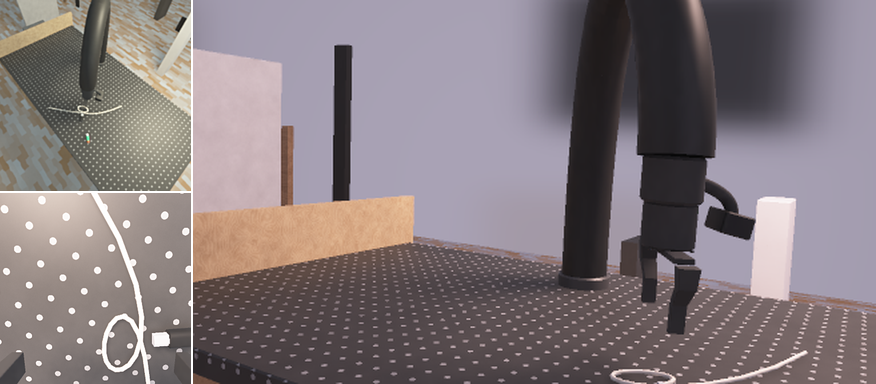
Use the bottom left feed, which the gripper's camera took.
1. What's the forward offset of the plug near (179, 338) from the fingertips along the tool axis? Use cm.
Roughly 4.7 cm
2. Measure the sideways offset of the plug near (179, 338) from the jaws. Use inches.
3.0 in right
